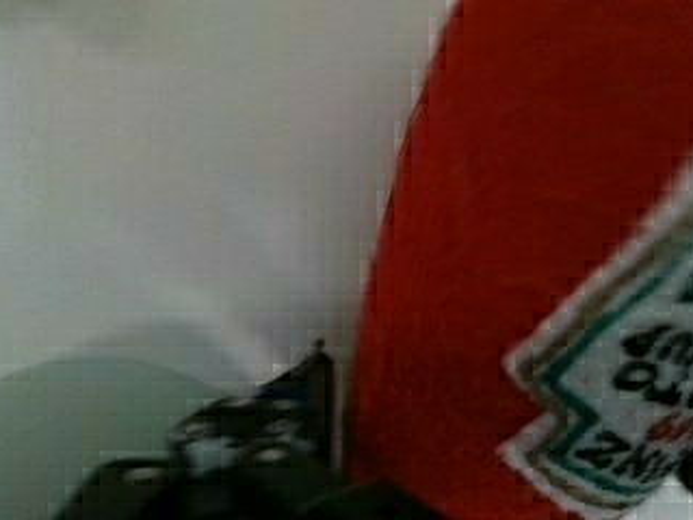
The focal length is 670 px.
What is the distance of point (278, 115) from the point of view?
0.543 feet

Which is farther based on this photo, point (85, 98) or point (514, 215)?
point (85, 98)

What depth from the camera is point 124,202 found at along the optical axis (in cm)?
15.9

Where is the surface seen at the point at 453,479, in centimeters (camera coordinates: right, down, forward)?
(2.2, 4.5, 13.7)

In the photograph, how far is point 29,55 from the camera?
160mm

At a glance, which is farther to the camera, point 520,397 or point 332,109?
point 332,109

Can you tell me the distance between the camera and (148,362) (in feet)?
0.520

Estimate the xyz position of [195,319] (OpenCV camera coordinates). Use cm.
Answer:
(-3.6, 1.4, 15.9)

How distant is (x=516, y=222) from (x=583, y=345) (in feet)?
0.076

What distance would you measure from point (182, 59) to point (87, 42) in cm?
2.3

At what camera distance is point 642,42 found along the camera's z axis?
8.6 cm

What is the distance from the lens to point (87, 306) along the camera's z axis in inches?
6.13

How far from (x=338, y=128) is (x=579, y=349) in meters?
0.084

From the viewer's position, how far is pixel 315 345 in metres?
0.162

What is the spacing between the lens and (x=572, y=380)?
0.368ft

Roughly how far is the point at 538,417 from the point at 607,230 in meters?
0.038

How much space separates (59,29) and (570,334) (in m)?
0.137

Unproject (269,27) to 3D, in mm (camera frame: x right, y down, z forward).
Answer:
(-19, -59, 168)

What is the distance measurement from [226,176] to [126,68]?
0.118 ft

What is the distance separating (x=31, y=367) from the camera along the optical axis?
0.503 feet
